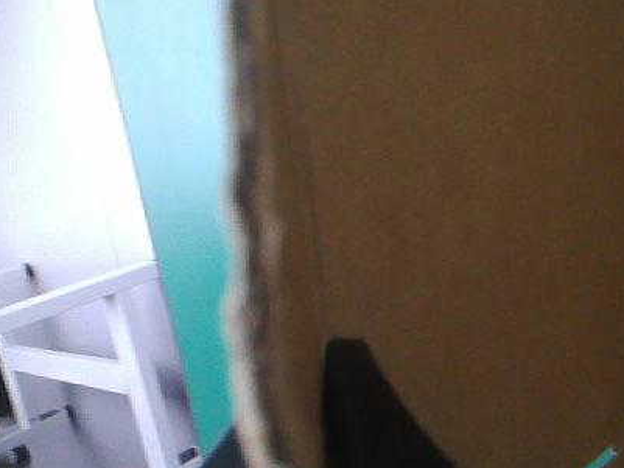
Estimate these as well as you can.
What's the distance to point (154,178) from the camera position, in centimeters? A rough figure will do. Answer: That's 56 centimeters.
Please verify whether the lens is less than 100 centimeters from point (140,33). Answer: yes
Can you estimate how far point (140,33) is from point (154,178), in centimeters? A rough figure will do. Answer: They're about 10 centimeters apart.
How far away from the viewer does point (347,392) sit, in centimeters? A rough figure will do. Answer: Close to 10 centimeters.
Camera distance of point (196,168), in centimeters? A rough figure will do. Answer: It's roughly 52 centimeters from the lens.
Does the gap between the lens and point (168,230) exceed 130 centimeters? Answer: no
